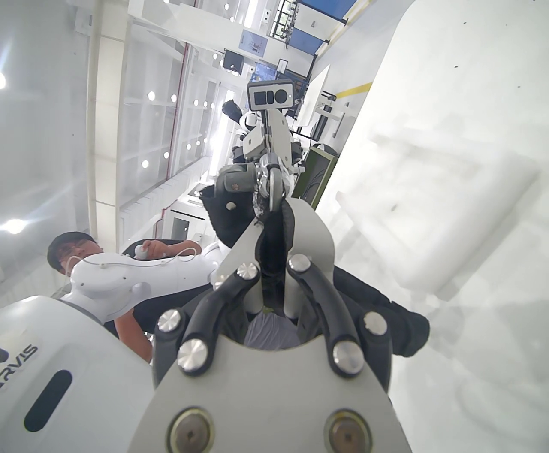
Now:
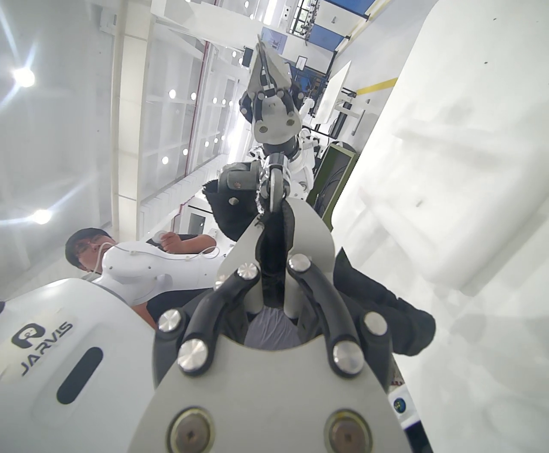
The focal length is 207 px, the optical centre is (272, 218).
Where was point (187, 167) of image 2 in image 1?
[168, 171]
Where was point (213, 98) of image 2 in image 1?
[194, 100]
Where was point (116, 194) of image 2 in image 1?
[93, 200]
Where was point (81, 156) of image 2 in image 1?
[55, 162]
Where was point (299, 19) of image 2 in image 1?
[279, 23]
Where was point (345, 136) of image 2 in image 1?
[327, 138]
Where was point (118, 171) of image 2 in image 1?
[94, 176]
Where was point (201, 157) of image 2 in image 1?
[183, 160]
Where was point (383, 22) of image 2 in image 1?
[361, 26]
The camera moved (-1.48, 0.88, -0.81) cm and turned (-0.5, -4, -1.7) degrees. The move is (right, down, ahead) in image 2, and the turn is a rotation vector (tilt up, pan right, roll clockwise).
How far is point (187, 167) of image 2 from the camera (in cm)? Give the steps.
Same point in image 1: (168, 171)
Lens distortion: small
Without the rotation = (168, 171) rotated by (0.5, 4, 1.7) degrees = (187, 168)
Shift in y = 168 − 167 = 1 px, too small to triangulate
Estimated depth ≈ 662.7 cm
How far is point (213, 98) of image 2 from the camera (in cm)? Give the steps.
Same point in image 1: (194, 100)
Lens distortion: small
Without the rotation = (194, 100) rotated by (0.5, 4, 1.7) degrees = (213, 98)
Shift in x = 213 − 213 = 0 px, too small to triangulate
Estimated depth ≈ 635.6 cm
